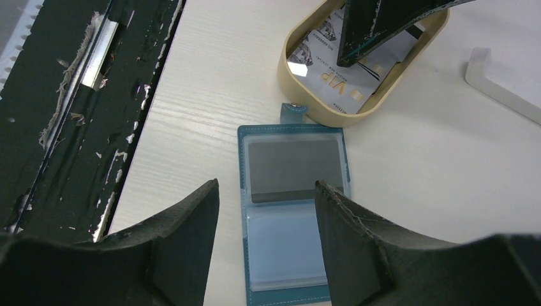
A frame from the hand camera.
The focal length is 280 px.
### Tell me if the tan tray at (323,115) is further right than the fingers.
Yes

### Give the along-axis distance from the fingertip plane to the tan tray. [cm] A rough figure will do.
11 centimeters

